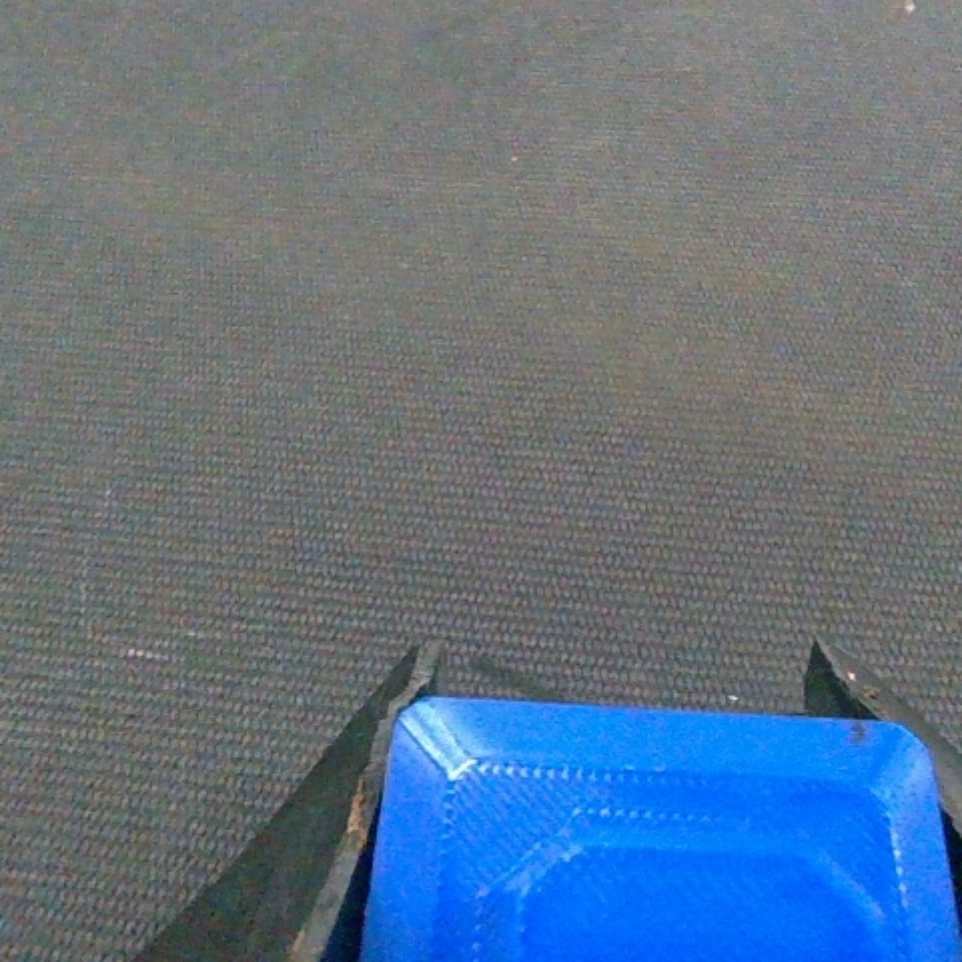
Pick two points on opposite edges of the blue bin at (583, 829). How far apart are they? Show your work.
Physical span: about 4.6 cm
Edge pixels: (377, 829), (940, 829)
Span in the image = 940 - 377 = 563 px
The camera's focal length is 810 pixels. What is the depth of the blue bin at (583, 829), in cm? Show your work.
Distance = focal length * physical span / span in the image = 810 * 4.6 / 563 = 6.6 cm
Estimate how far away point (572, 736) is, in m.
0.068
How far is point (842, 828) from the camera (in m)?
0.064
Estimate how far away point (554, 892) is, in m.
0.061
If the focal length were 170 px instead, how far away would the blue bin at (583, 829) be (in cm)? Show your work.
Distance = focal length * physical span / span in the image = 170 * 4.6 / 563 = 1.4 cm
